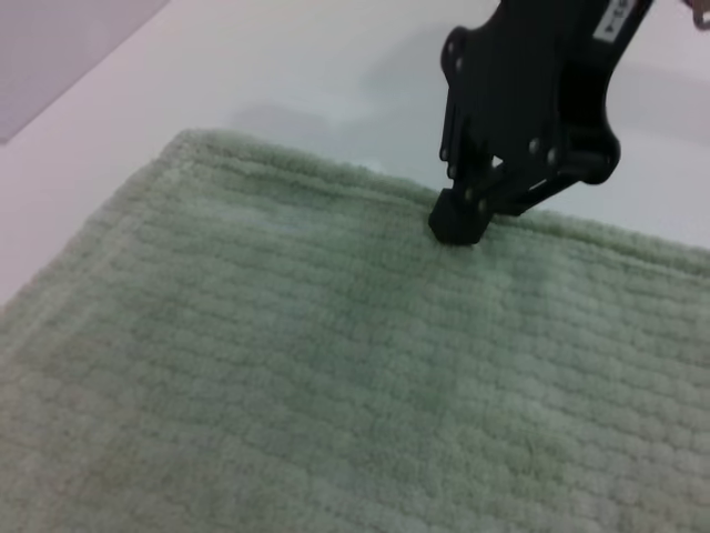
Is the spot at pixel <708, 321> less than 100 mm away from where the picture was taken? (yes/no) No
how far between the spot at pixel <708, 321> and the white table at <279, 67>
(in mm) A straight line from the spot at pixel <708, 321> to the white table at <279, 67> would be 259 mm long.
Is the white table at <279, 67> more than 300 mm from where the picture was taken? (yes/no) Yes
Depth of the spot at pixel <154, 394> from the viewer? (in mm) Relative to the camera, the spot at pixel <154, 394> sits at a depth of 245 mm.
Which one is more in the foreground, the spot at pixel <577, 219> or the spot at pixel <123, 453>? Of the spot at pixel <577, 219> and the spot at pixel <123, 453>, nearest the camera position is the spot at pixel <123, 453>.
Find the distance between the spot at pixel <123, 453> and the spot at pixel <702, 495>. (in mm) The direct distance between the spot at pixel <123, 453> and the spot at pixel <702, 495> works out to 190 mm.
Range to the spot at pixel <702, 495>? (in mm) Seen from the camera, the spot at pixel <702, 495> lies at a depth of 219 mm.
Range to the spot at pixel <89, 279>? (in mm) The depth of the spot at pixel <89, 279> is 281 mm.
